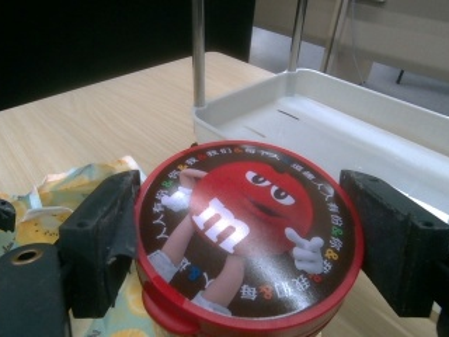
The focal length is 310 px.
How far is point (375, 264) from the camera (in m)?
0.081
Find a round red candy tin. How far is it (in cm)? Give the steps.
Pixel: (250, 259)
Edges: (139, 236), (360, 240)
Apparent size = sqrt((360 - 139)^2 + (240 - 236)^2) = 221 px
Real size: about 5.9 cm
Distance from the camera = focal length * real size / apparent size = 310 * 5.9 / 221 = 8.3 cm
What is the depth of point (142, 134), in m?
0.429
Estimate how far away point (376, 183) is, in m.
0.088
